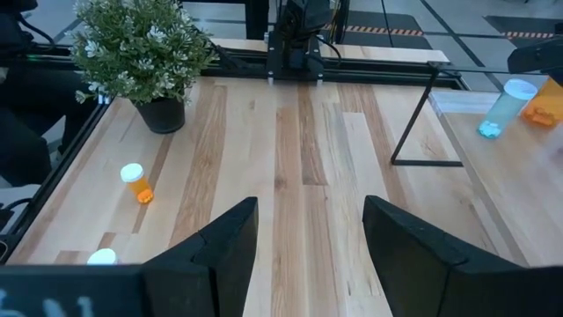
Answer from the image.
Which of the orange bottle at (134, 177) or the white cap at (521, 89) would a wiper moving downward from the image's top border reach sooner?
the white cap

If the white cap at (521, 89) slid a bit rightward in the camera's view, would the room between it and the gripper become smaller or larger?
larger

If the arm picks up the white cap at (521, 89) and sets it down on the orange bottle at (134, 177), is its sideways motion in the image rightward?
no

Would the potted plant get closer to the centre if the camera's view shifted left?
yes

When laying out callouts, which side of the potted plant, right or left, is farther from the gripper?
left

